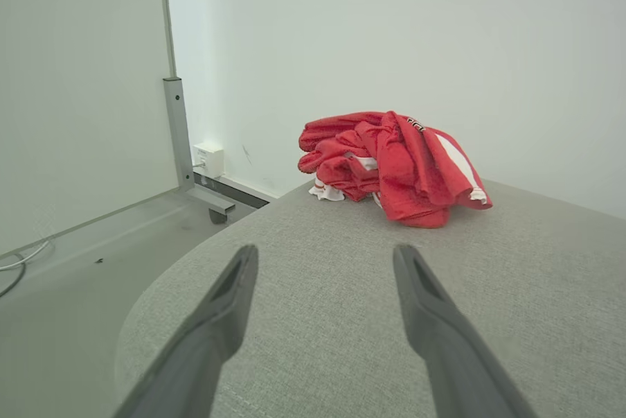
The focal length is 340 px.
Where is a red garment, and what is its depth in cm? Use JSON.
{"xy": [424, 178], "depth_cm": 33.0}
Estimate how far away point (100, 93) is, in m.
0.76
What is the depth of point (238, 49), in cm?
90.6
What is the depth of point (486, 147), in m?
0.68
